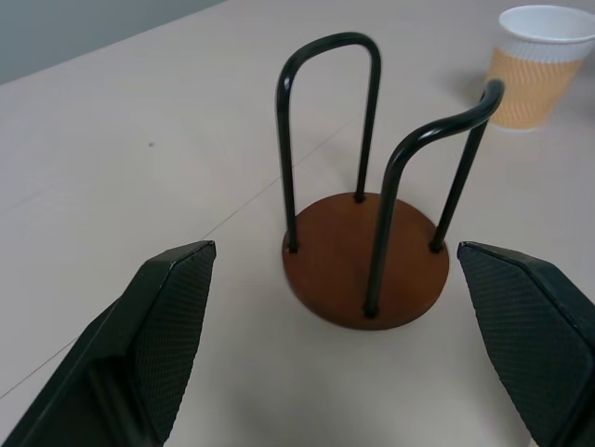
- camera depth of point (191, 308): 8.4 centimeters.
- point (308, 302) depth from viewpoint: 20.5 centimeters.
- measured depth of point (510, 282): 7.9 centimeters.
- viewer distance to point (565, 327): 6.3 centimeters.
- point (168, 303) camera depth: 7.1 centimeters.
- Distance (point (297, 273), point (308, 302)): 1.9 centimeters.
- depth at point (583, 326): 6.1 centimeters.
- distance from camera to point (297, 273): 21.5 centimeters.
